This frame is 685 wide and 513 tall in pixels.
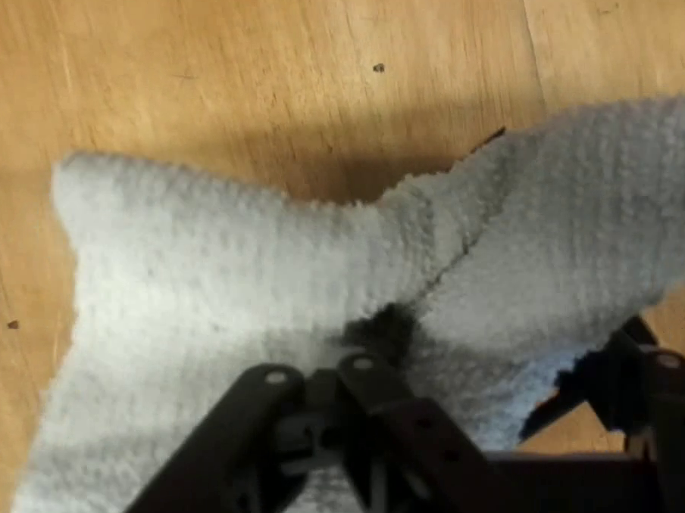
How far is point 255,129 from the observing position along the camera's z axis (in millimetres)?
295

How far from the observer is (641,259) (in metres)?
0.124

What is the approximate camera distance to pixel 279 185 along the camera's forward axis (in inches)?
11.72

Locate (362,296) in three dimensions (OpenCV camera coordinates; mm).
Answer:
(5, 10, 140)

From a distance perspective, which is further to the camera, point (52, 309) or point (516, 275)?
point (52, 309)

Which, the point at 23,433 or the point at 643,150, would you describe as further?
the point at 23,433

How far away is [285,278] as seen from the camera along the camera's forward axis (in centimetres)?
14.1

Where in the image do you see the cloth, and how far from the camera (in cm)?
(211,265), 14.4 cm

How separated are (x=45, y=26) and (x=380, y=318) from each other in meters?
0.263

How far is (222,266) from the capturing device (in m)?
0.143

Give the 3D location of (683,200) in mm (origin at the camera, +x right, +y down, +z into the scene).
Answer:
(78, -13, 122)

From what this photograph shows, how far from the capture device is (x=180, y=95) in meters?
0.297

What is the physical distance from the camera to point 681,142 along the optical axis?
0.123 meters

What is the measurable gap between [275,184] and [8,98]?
148 mm

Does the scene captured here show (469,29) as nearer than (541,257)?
No

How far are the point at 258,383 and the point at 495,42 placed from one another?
0.755 feet

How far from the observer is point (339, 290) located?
140mm

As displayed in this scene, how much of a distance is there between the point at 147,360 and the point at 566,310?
108mm
